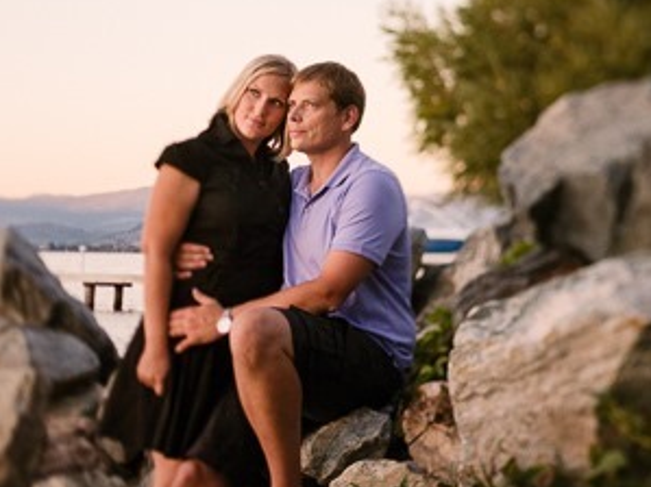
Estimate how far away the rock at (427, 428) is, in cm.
527.7
